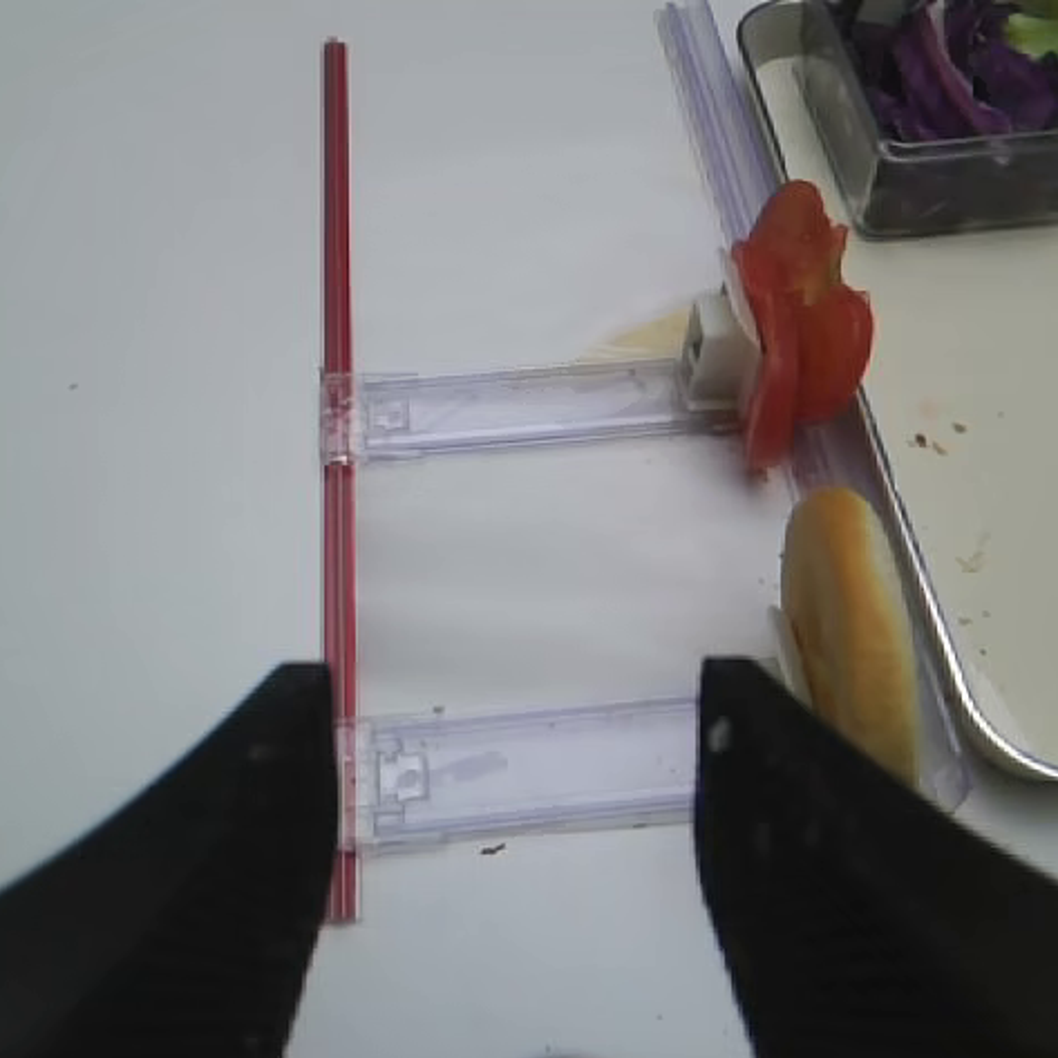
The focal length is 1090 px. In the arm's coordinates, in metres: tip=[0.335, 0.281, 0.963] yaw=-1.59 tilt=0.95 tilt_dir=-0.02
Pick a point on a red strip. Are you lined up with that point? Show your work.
Red strip: at (341, 631)
Where the gripper would land if it went straight down: (506, 1016)
Gap right in the image ~ -0.053 m
Gap up in the image ~ 0.114 m
Image right, in the arm's axes = (cos(yaw), sin(yaw)) = (cos(-1.59), sin(-1.59)) = (-0.019, -1.000)
Image up, in the arm's axes = (-sin(yaw), cos(yaw)) = (1.000, -0.019)
Move = gap right * image right + gap up * image up = -0.053 * (-0.019, -1.000) + 0.114 * (1.000, -0.019) = (0.115, 0.051) m
New position = tip + move = (0.335, 0.281) + (0.115, 0.051) = (0.450, 0.332) m
Length of the move = sqrt(0.115**2 + 0.051**2) = 0.126 m
Lined up (within 0.02 m)? 0.126 >= 0.02, so no
